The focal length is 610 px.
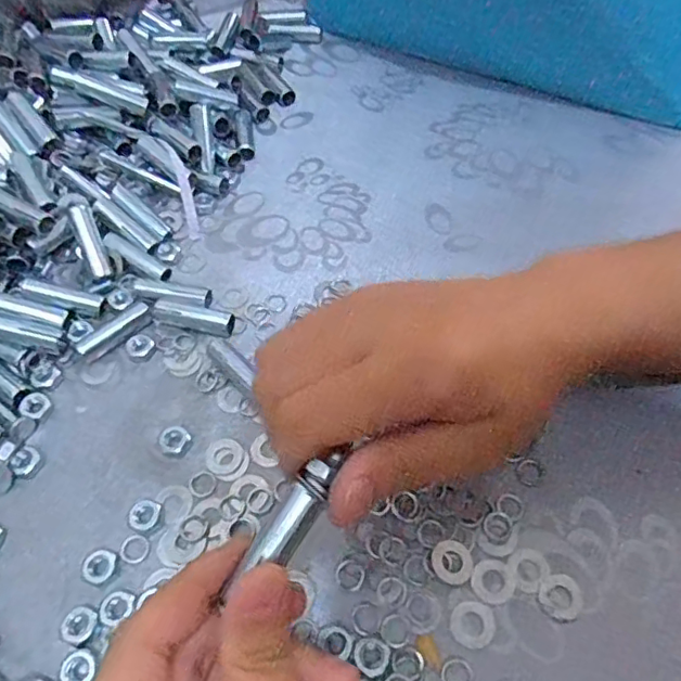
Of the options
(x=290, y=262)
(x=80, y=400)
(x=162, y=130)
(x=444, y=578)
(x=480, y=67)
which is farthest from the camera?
(x=480, y=67)

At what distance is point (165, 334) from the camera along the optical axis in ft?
0.991

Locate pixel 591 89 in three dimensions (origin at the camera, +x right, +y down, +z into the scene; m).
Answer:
(0.163, -0.163, 0.395)

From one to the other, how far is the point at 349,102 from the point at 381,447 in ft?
0.996

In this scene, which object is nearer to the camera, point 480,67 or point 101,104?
point 101,104

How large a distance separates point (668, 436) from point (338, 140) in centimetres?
25.4

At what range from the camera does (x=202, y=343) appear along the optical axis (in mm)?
300

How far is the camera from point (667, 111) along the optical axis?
38.7cm

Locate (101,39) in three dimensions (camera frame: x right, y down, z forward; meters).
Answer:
(-0.152, -0.191, 0.385)

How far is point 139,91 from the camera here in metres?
0.370

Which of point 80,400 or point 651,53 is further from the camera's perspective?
point 651,53

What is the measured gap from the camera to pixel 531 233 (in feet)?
1.104

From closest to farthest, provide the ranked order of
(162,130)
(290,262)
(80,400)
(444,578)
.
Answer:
(444,578) → (80,400) → (290,262) → (162,130)

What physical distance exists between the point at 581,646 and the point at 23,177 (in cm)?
33.9

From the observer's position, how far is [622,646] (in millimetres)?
220

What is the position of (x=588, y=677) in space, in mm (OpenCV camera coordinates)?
(88, 119, 215)

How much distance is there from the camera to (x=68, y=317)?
30.2cm

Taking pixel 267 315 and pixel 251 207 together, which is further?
pixel 251 207

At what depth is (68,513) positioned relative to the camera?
257 mm

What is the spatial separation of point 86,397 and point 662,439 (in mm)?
261

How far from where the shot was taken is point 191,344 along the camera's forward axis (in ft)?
0.983

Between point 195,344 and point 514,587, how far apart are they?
179mm

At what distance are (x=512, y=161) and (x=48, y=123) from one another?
0.893ft
